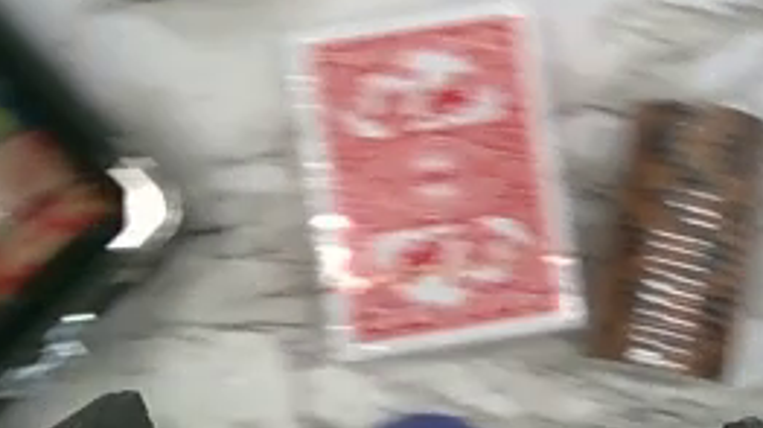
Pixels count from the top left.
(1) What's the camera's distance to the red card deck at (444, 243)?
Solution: About 0.300 m
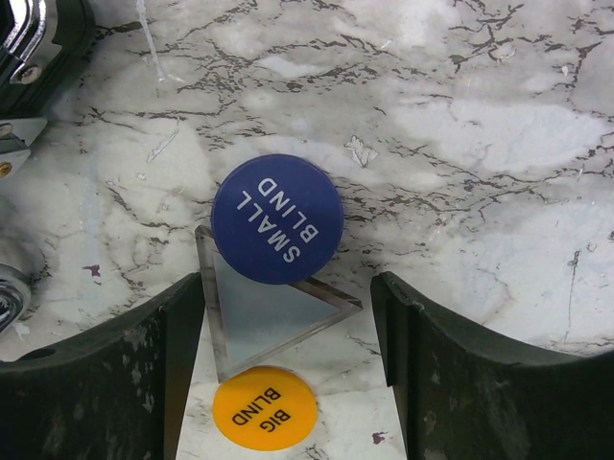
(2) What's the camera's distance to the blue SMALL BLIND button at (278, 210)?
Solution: About 0.131 m
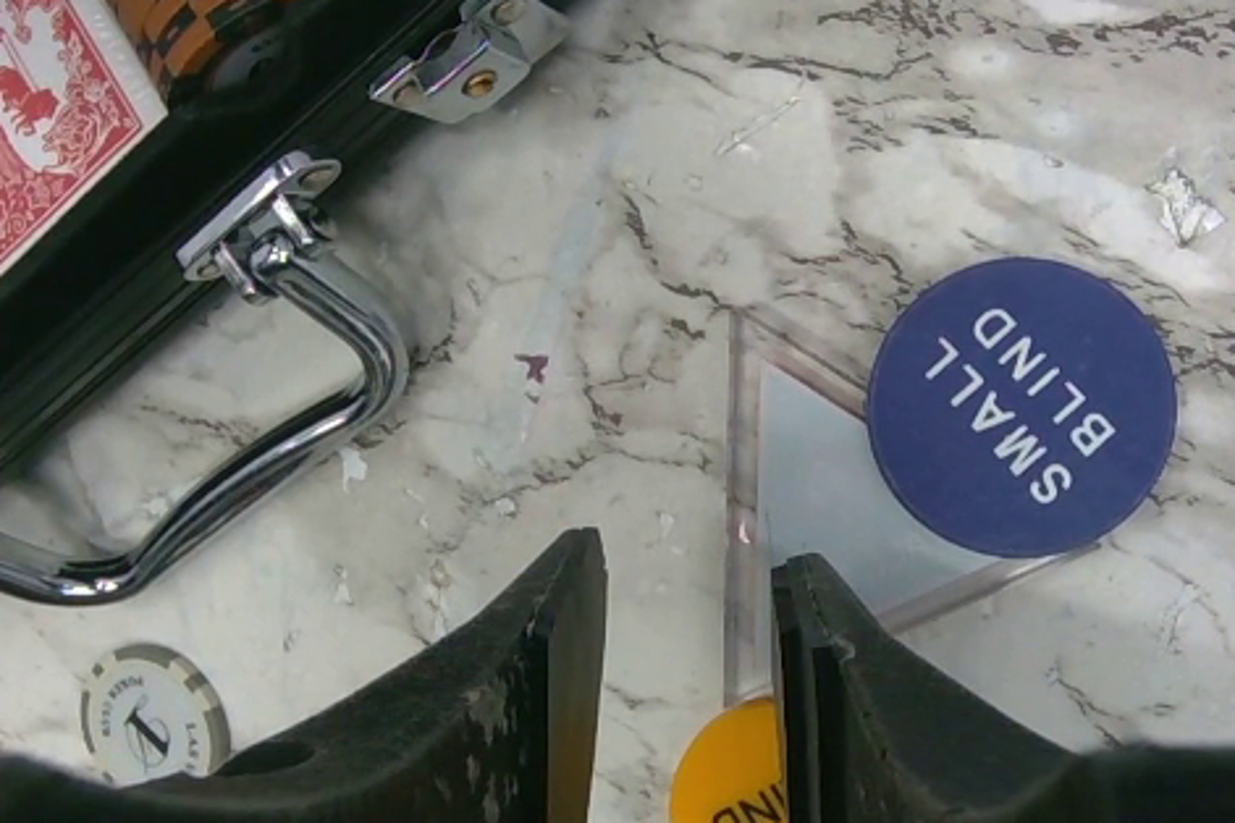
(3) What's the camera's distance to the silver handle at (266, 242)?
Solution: About 0.169 m
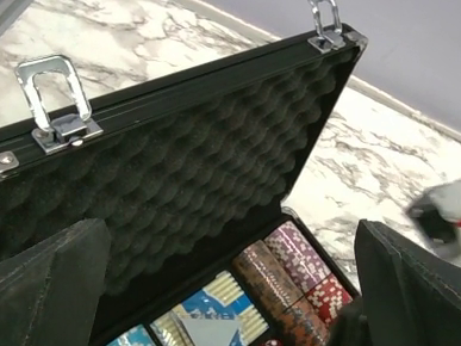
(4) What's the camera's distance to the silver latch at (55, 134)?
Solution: About 0.209 m
